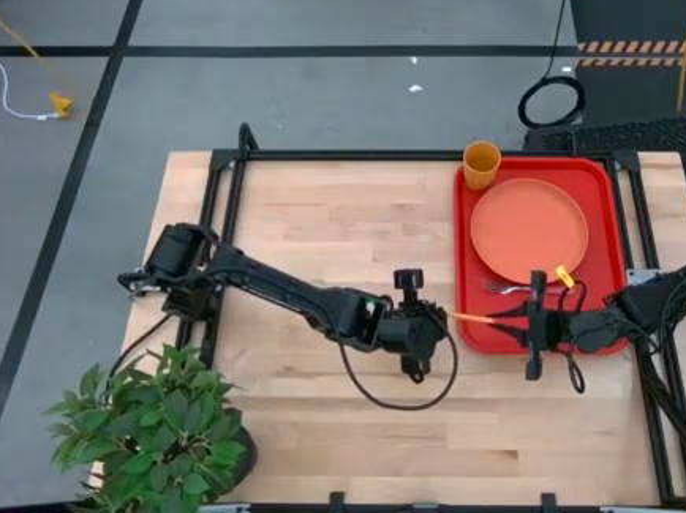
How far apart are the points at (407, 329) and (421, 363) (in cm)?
16.6
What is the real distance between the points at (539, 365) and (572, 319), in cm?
9.1
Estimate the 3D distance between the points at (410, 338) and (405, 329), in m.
0.016
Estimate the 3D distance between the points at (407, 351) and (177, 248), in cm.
34.6
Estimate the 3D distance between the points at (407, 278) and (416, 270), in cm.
2.2
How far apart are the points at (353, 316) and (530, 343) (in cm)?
30.7
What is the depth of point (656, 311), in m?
0.764
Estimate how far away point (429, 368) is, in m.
0.863
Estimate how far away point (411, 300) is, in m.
0.872
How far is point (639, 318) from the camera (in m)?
0.778
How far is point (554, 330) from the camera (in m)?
0.780
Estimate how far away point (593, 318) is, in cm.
72.9
